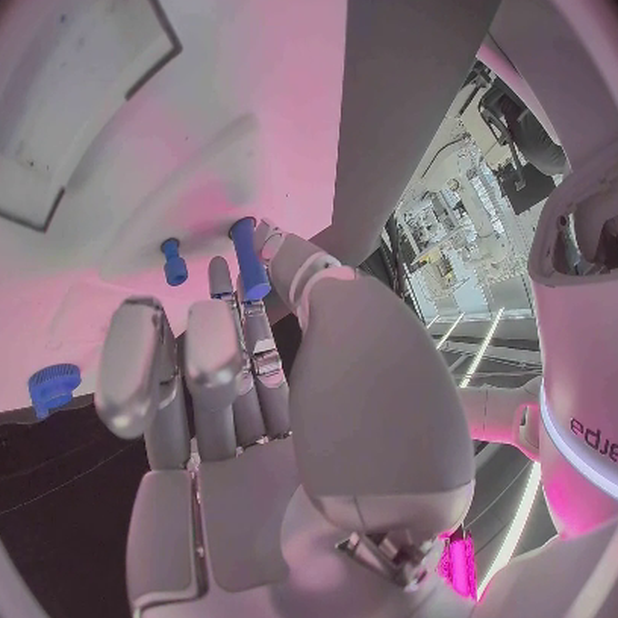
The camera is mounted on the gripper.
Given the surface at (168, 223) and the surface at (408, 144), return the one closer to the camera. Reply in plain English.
The surface at (168, 223), by the look of it.

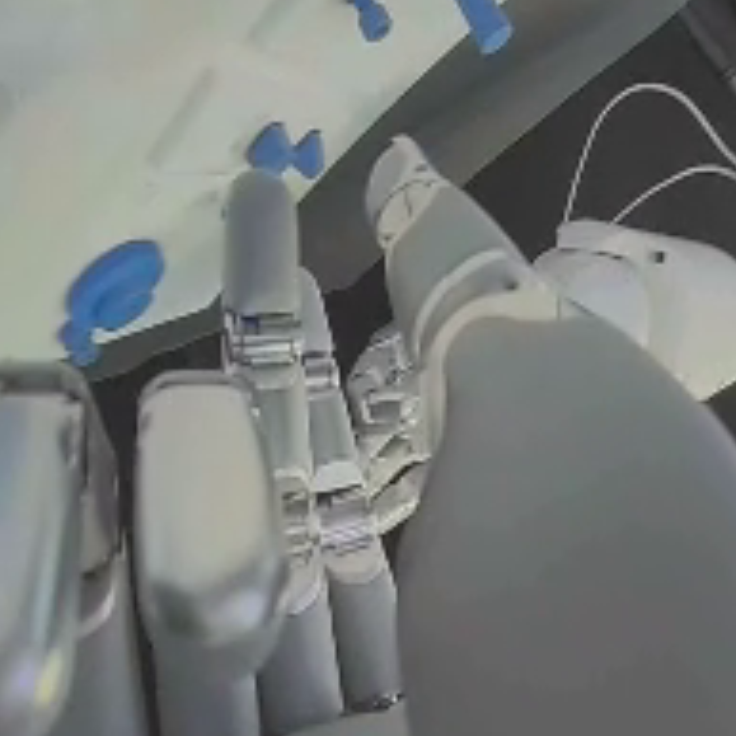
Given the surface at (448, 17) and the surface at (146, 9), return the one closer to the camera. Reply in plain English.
The surface at (146, 9), by the look of it.

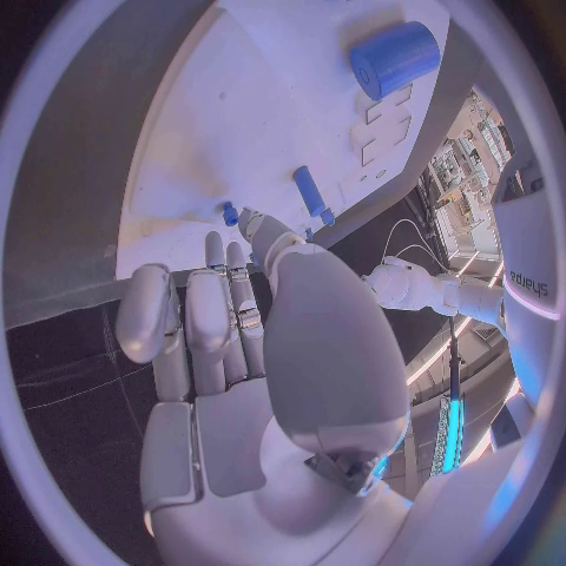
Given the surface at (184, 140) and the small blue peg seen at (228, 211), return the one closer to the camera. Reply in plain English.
The surface at (184, 140), by the look of it.

